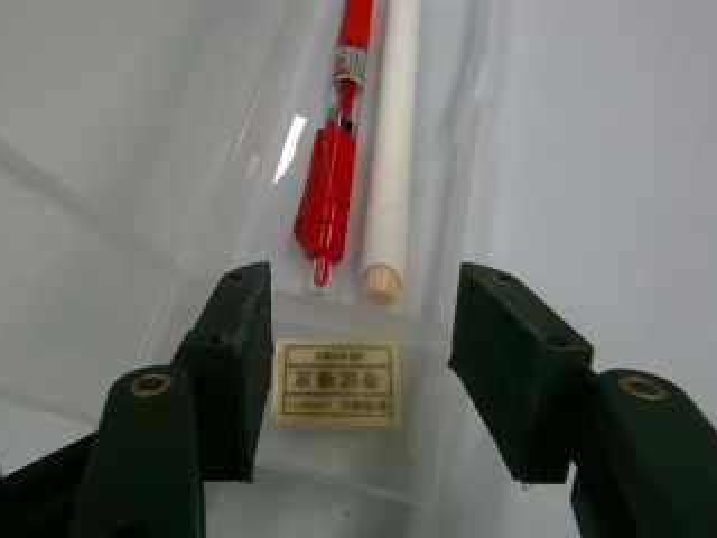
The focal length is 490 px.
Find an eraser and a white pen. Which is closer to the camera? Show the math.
Eraser: pixel (337, 382), depth ≈ 12.4 cm
White pen: pixel (390, 146), depth ≈ 15.6 cm
Compare the depths: 12.4 < 15.6
Answer: eraser
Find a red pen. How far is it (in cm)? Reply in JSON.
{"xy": [334, 169], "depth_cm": 15.5}
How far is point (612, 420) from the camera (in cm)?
6.0
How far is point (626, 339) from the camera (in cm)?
13.6
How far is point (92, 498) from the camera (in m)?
0.047
